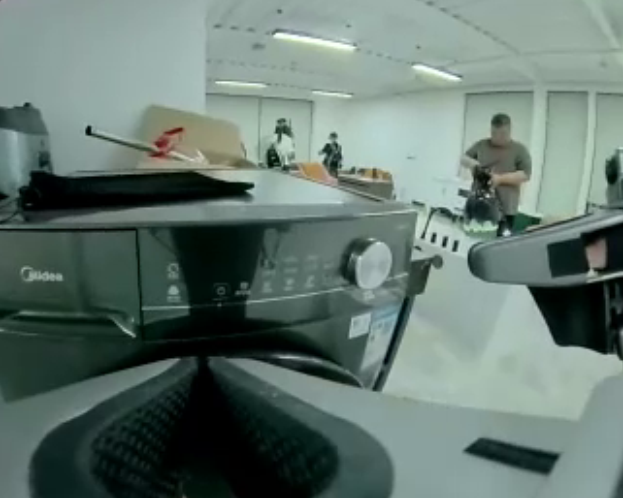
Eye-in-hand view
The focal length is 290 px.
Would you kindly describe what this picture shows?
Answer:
A dark Midea front-loading appliance stands close to the camera in a bright white room, with a few people and some cardboard boxes in the background.
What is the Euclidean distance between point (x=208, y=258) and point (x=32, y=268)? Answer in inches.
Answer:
7.9
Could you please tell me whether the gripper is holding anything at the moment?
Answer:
No, the gripper does not appear to be holding anything.
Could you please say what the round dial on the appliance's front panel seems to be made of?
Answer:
Silver metal or metal-look plastic
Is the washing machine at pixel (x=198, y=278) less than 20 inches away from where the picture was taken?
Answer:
Yes
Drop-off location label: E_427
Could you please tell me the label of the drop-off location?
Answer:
E_427
